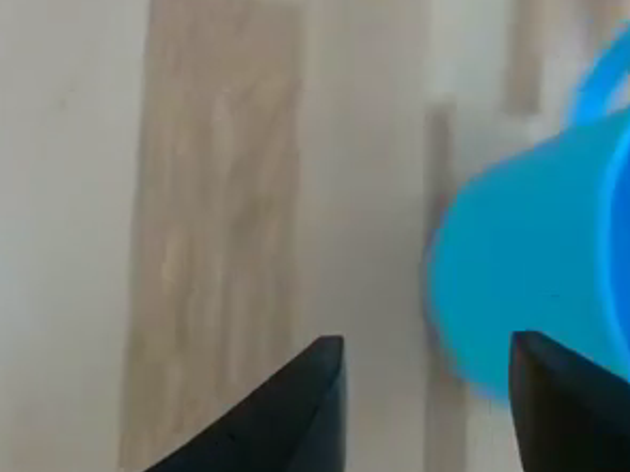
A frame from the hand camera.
Prompt: please estimate depth for the surface at [575, 182]
(in millimeters)
Response: 145mm

Prompt: Work out how far the surface at [522, 265] is from the surface at [289, 75]. (in millimeters)
Response: 96mm

Prompt: Which is closest to the camera between the surface at [347, 13] and the surface at [541, 176]?
Response: The surface at [541, 176]

Prompt: How far away from the viewer does the surface at [129, 434] sit (millimeters)?
Response: 188mm

Prompt: At what distance from the camera does the surface at [522, 265] appear (millimeters)?
Response: 161mm

Prompt: please estimate depth for the surface at [289, 75]
(in millimeters)
Response: 214mm

